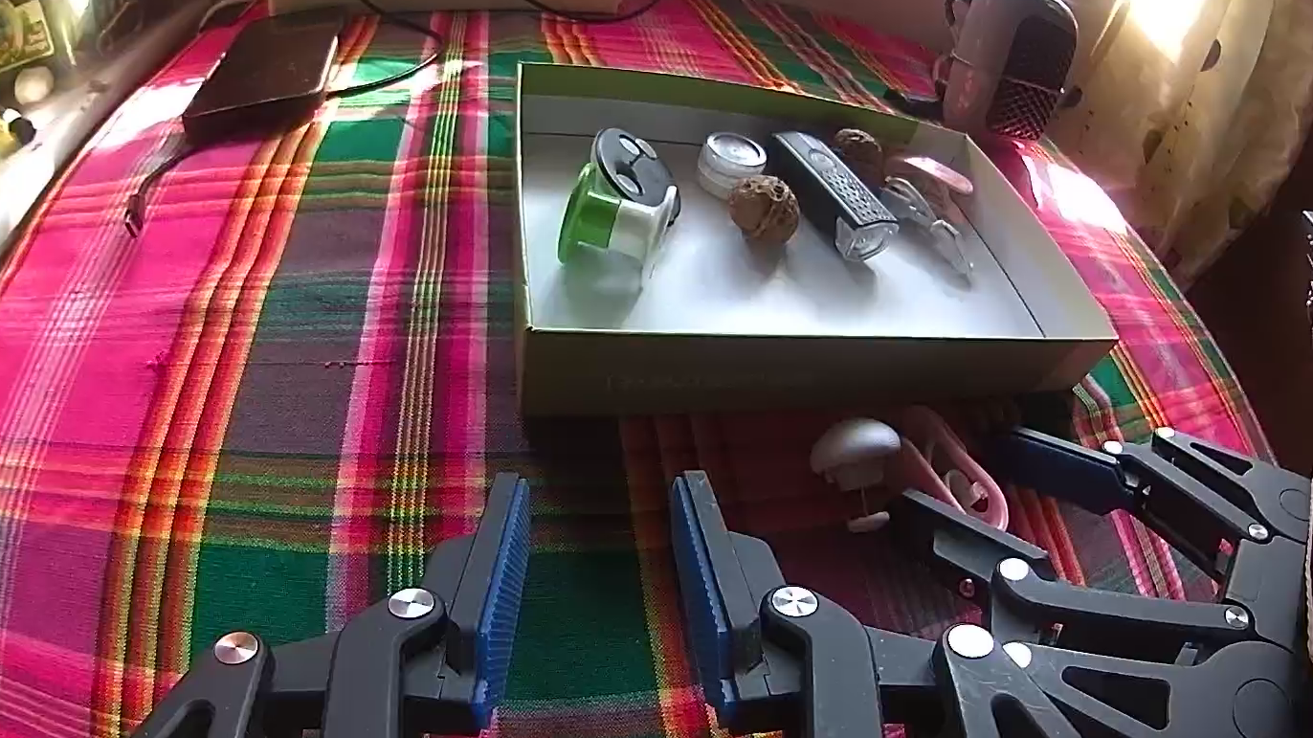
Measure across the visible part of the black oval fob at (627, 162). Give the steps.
Real size ≈ 3.4 cm
Edges: (598, 133), (664, 199)
Size in the image = √((664 - 598)² + (199 - 133)²) = 93 px
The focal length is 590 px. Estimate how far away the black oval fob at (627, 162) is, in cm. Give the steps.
Distance from the camera = focal length · real size / size in the image = 590 · 3.4 / 93 = 21.6 cm
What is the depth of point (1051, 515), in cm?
15.9
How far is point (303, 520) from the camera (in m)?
0.130
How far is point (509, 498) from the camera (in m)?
0.106
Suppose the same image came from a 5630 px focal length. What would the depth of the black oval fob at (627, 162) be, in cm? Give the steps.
Distance from the camera = focal length · real size / size in the image = 5630 · 3.4 / 93 = 205.8 cm
